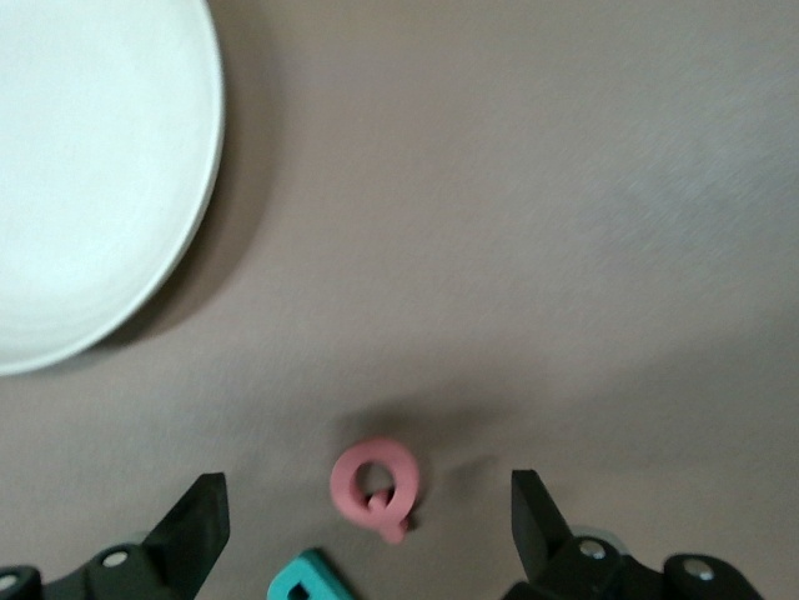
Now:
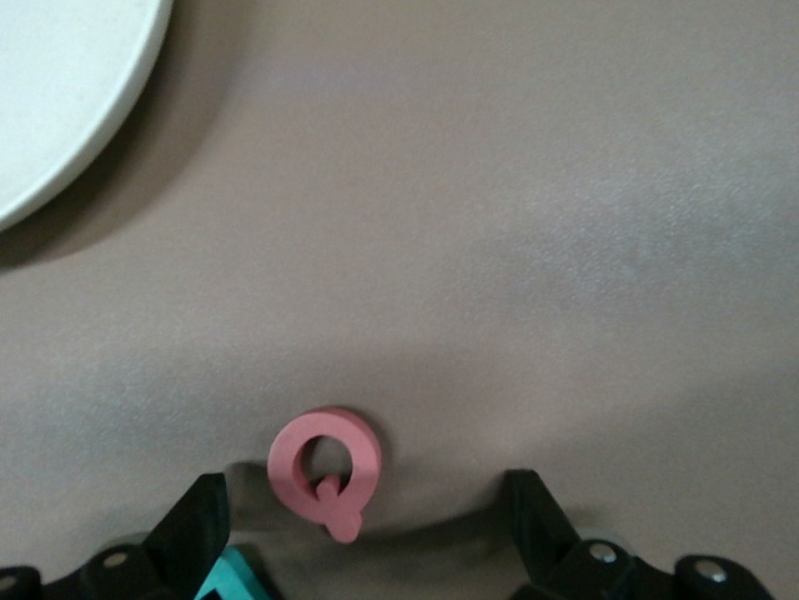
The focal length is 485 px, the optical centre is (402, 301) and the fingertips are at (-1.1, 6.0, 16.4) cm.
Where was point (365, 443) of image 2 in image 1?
[407, 463]
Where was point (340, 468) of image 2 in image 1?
[387, 485]
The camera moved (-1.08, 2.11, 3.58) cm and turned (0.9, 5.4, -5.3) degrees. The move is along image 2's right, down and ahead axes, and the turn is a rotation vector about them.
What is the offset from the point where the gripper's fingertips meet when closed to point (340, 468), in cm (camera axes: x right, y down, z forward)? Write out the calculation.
Same point in image 1: (387, 485)
Lens distortion: small
Without the rotation = (387, 485) rotated by (-0.9, -5.4, 5.3) degrees = (323, 491)
Shift in y = 491 − 468 = 23 px
Pixels from centre = 491 − 301 = 190 px
Depth = (focal length × move down − pixels from centre × move ahead) ÷ shift = (485 × 2.11 − 190 × 3.58) ÷ 23 = (1023.35 − 680.2) ÷ 23 = 343.15 ÷ 23 = 14.9 cm
Right of the camera = (x − centre x) × depth ÷ focal length = (340 − 402) × 14.9 ÷ 485 = -1.9 cm
Down from the camera = (y − centre y) × depth ÷ focal length = (468 − 301) × 14.9 ÷ 485 = 5.1 cm
Offset = (right, down, depth) − fingertips = (-1.9, 5.1, 14.9) − (-1.1, 6.0, 16.4) = (-0.8, -0.9, -1.5) cm
Is that point where the fingertips would close? maybe
